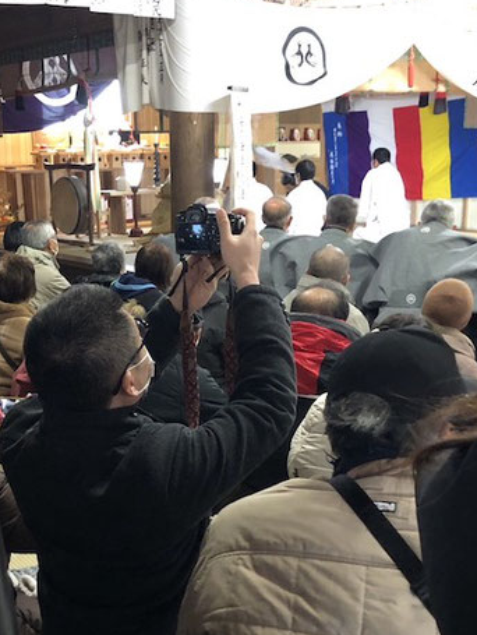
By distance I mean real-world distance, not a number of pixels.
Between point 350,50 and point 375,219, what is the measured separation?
9.49 feet

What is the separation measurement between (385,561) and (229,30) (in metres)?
5.48

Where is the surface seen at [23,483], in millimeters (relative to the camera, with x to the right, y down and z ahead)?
(-481, 370, 1877)

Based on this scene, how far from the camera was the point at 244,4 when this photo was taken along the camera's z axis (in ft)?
20.7

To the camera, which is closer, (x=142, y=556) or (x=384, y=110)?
(x=142, y=556)

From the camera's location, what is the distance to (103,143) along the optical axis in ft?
38.4

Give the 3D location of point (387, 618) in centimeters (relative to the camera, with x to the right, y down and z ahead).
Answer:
(23, 46, 131)

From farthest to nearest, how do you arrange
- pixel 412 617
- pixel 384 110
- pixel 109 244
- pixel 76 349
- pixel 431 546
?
1. pixel 384 110
2. pixel 109 244
3. pixel 76 349
4. pixel 412 617
5. pixel 431 546

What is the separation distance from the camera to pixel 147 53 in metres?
6.30

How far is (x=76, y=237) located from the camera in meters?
9.67

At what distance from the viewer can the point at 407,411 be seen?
1520mm

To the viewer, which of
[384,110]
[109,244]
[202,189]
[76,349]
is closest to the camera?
[76,349]

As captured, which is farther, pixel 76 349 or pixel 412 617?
pixel 76 349

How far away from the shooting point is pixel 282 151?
11.0 meters

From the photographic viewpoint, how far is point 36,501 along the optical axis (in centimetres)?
187

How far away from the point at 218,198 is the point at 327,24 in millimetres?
1533

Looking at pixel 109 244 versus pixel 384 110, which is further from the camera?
pixel 384 110

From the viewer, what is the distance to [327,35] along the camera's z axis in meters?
6.75

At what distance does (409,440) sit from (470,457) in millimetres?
766

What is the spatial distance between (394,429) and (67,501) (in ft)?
2.46

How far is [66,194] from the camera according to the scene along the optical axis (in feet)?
31.5

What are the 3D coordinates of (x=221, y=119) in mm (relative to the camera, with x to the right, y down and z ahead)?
(-185, -2017, 8976)

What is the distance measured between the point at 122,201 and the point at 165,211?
8.74 ft
